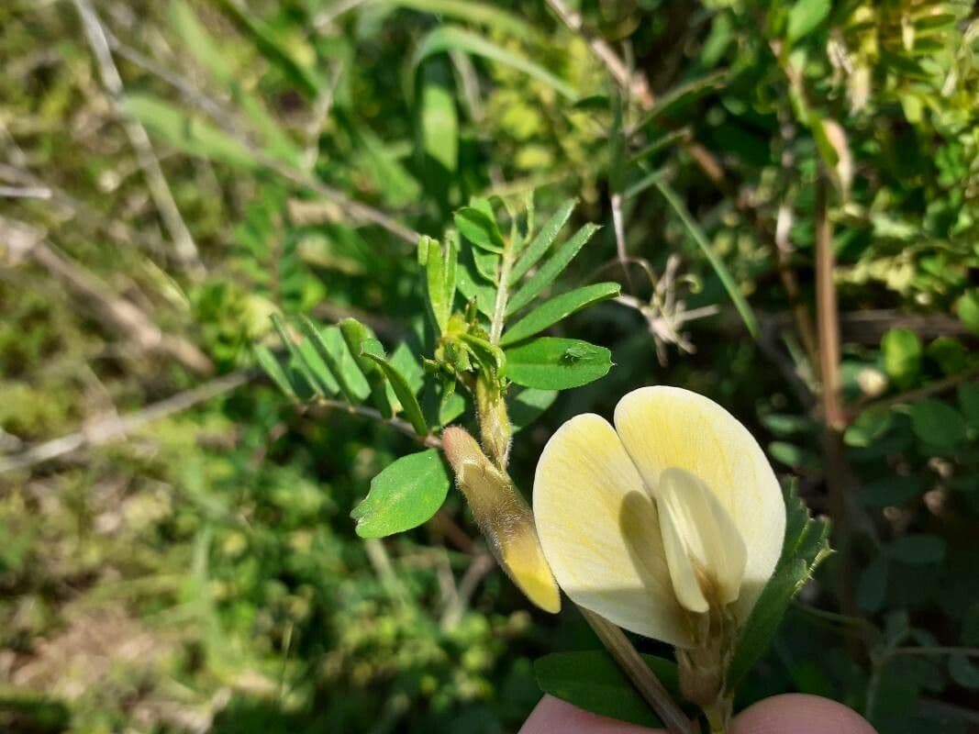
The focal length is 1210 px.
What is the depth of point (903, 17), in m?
0.14
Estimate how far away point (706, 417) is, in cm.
11.2
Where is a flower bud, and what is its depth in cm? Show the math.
Location: (502, 518)
Edge pixels: (451, 427), (555, 611)
Apparent span = √((555 − 451)² + (611 − 427)²) = 211 px
Physical span ≈ 2.0 cm
Distance from the camera = focal length × physical span / apparent span = 1210 × 2.0 / 211 = 11.5 cm
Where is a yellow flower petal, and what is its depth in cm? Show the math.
Location: (604, 531)
Edge pixels: (559, 429), (659, 639)
Apparent span = √((659 − 559)² + (639 − 429)²) = 233 px
Physical span ≈ 2.1 cm
Distance from the camera = focal length × physical span / apparent span = 1210 × 2.1 / 233 = 10.9 cm
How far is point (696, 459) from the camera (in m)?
0.11
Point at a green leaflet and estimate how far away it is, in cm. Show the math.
Location: (780, 586)
Edge pixels: (731, 690), (807, 510)
Apparent span = √((807 − 731)² + (690 − 510)²) = 195 px
Physical span ≈ 1.9 cm
Distance from the camera = focal length × physical span / apparent span = 1210 × 1.9 / 195 = 11.8 cm
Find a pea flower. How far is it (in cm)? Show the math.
Location: (662, 525)
Edge pixels: (616, 407), (725, 692)
Apparent span = √((725 − 616)² + (692 − 407)²) = 305 px
Physical span ≈ 2.8 cm
Distance from the camera = focal length × physical span / apparent span = 1210 × 2.8 / 305 = 11.1 cm
